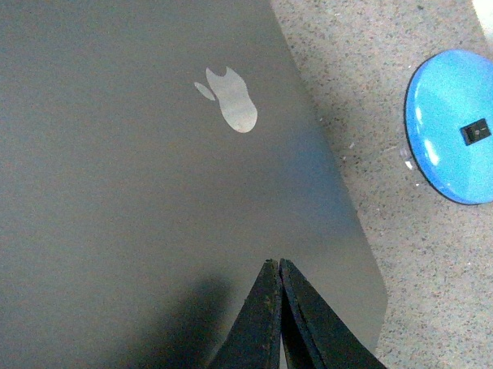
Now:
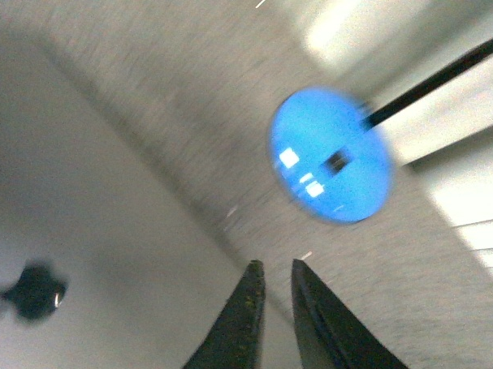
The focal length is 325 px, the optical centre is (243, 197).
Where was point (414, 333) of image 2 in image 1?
[479, 335]
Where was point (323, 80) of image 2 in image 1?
[476, 50]
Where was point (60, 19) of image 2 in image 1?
out of view
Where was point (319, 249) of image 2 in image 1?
[415, 216]
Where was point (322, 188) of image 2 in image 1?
[442, 158]
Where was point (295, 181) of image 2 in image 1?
[416, 141]
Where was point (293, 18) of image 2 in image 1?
out of view
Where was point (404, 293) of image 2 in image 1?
[482, 293]
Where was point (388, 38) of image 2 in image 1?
out of view
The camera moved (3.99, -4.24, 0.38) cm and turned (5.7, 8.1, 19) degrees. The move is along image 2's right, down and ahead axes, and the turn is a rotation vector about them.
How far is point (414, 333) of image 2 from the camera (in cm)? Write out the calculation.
In image 1: (479, 335)
Lens distortion: small
Corrected for the turn = (479, 335) rotated by (-5.7, -8.1, -19) degrees = (456, 285)
Parallax in y = 285 - 333 = -48 px
Pixels from centre = 285 - 197 = 88 px
Depth = (focal length × move down - pixels from centre × move ahead) / parallax = (325 × (-4.24) - 88 × 0.38) / (-48) = (-1378 - 33.44) / (-48) = -1411.44 / (-48) = 29.4 cm
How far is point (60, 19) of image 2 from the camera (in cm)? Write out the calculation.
In image 1: out of view, so can't triangulate
Estimated depth ≈ 24.6 cm
